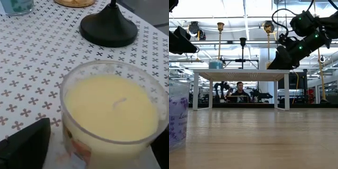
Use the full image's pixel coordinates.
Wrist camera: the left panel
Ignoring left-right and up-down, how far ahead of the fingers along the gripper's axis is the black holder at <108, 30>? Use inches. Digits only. 3.8
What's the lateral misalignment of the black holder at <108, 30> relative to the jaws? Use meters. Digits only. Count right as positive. 0.019
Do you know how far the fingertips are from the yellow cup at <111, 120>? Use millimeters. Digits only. 34
